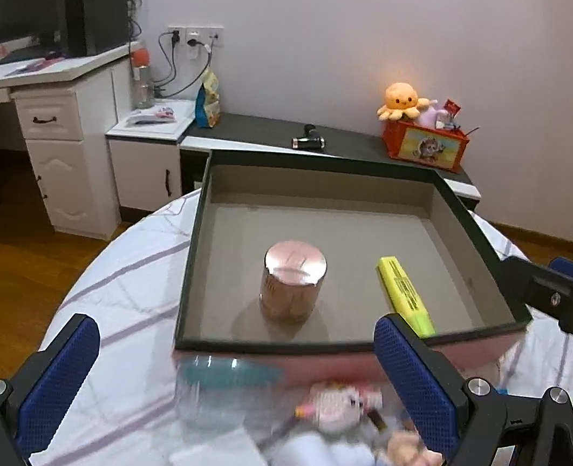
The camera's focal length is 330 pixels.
> Depth estimate for the point at [257, 73], please.
Options: 200.5 cm | 53.0 cm | 82.5 cm | 128.6 cm
128.6 cm
> What's the distance to the point at [115, 33] from the camera position?
Options: 153.6 cm | 232.3 cm | 101.5 cm
101.5 cm
> which one is more distant the point at [372, 26] or the point at [421, 223]
Options: the point at [421, 223] | the point at [372, 26]
the point at [372, 26]
